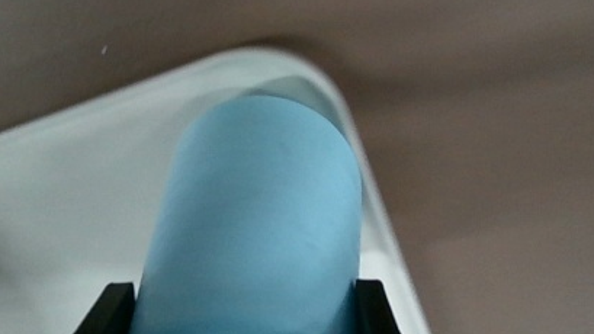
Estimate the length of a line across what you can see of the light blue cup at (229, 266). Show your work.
Real span ≈ 5.5 cm
Endpoints: (145, 262), (357, 273)
Span in the image = √((357 - 145)² + (273 - 262)²) = 212 px
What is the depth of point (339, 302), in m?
0.133
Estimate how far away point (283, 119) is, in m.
0.174
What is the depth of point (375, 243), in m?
0.227
